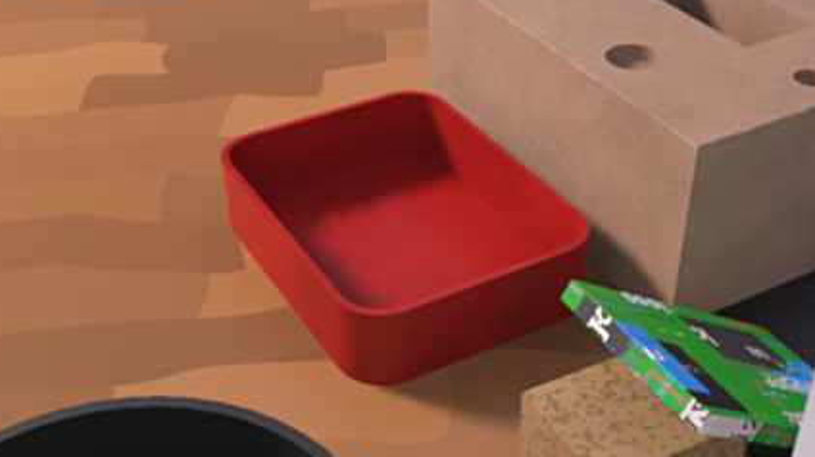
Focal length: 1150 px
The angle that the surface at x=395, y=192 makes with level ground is 0 deg.
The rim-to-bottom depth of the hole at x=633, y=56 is 0.006 meters.
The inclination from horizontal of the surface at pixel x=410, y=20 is 0 deg.
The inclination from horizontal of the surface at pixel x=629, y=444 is 0 deg.
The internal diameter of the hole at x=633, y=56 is 0.021 meters.
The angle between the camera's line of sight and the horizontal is 35 deg.
